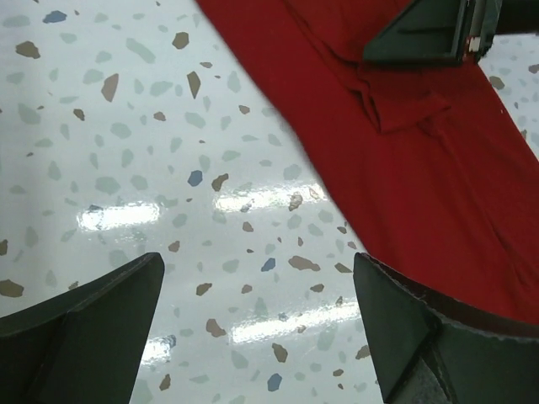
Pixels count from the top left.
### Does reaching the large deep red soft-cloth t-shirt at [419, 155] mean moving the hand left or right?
right

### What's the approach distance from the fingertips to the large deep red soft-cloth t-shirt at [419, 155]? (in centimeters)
around 18.4 cm

